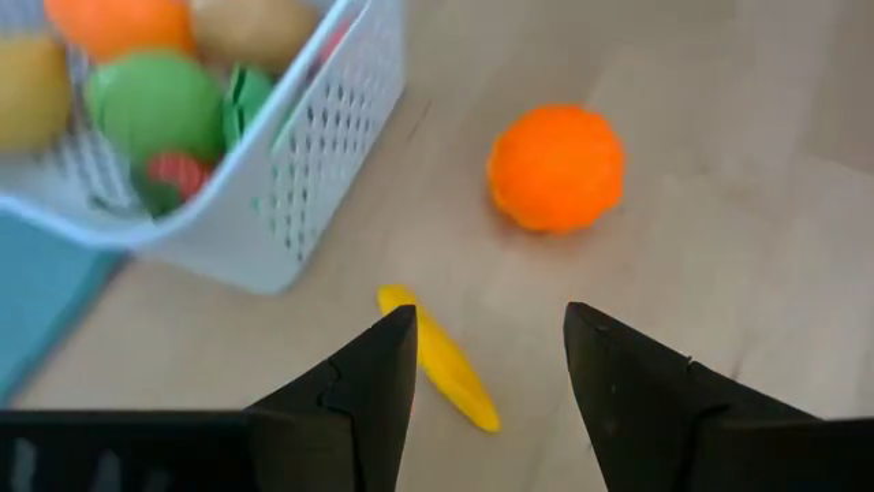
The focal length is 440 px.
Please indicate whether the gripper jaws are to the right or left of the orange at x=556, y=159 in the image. left
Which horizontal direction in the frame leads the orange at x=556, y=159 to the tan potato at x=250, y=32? left
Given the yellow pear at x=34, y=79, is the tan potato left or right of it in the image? right
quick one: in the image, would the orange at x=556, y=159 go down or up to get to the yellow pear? up
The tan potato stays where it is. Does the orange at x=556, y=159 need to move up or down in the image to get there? up
